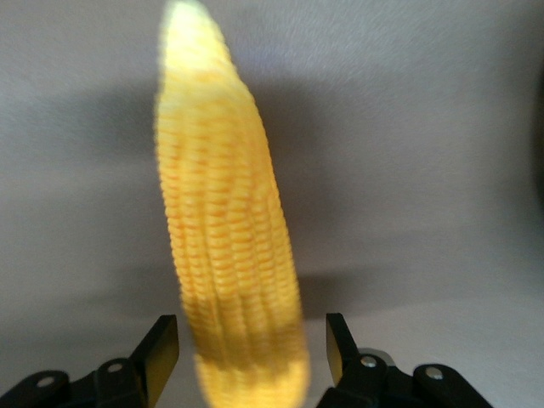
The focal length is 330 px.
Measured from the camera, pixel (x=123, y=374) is 0.105 metres away.
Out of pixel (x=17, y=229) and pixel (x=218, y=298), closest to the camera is pixel (x=218, y=298).
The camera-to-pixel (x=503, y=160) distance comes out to 0.142 metres.
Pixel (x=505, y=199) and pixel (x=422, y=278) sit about 0.052 metres from each other.
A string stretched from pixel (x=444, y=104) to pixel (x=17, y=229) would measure 0.201 metres.
